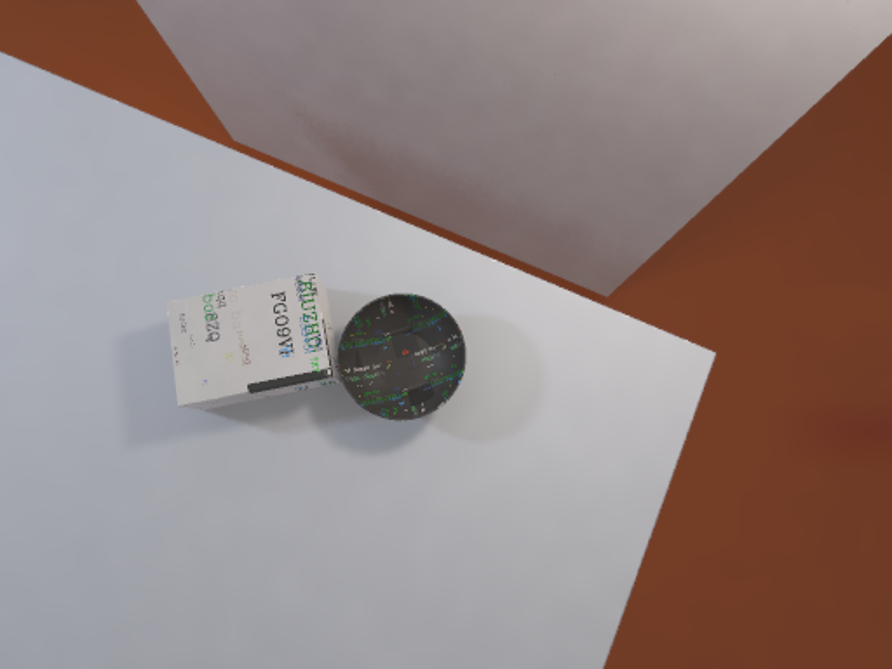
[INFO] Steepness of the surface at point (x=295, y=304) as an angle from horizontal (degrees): 0 degrees
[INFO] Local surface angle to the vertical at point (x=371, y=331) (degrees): 46 degrees
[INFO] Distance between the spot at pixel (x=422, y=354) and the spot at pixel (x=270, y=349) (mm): 151 mm
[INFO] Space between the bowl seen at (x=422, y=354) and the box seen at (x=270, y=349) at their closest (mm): 6 mm
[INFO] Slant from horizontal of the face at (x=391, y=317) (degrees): 45 degrees
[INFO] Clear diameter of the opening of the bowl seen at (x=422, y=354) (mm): 122 mm
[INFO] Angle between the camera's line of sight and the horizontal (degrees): 79 degrees
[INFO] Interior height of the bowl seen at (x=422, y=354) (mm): 38 mm
